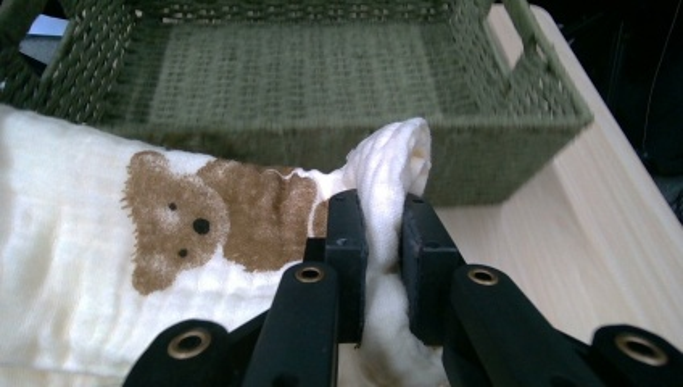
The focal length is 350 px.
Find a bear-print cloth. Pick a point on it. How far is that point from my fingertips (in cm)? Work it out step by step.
Where the fingertips would meet: at (368, 213), depth ~ 11.2 cm
Bear-print cloth: at (242, 207), depth ~ 8.8 cm
Ahead = object depth - fingertip depth = 8.8 - 11.2 = -2.4 cm
Right of the fingertips ~ -3.4 cm
Down from the fingertips ~ -0.3 cm
Distance = sqrt(ahead**2 + right**2 + down**2) = sqrt((-2.4)**2 + (-3.4)**2 + (-0.3)**2) = 4.2 cm
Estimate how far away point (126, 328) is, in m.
0.080
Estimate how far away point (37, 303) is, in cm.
7.9
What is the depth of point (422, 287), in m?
0.074
